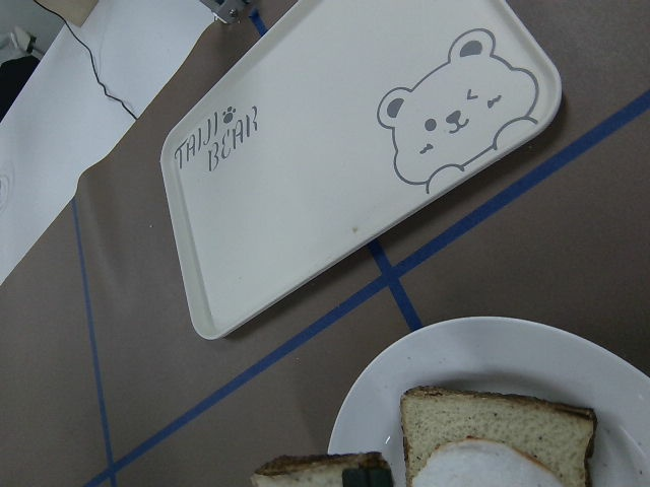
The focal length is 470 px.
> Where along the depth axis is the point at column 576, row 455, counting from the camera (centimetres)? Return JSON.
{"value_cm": 24.3}
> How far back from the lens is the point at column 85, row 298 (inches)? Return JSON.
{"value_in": 24.8}
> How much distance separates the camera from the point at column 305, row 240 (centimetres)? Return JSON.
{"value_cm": 41.6}
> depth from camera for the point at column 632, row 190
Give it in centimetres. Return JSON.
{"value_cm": 27.6}
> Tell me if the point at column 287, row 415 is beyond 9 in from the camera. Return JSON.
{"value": true}
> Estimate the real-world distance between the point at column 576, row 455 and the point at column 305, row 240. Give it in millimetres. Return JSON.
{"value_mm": 254}
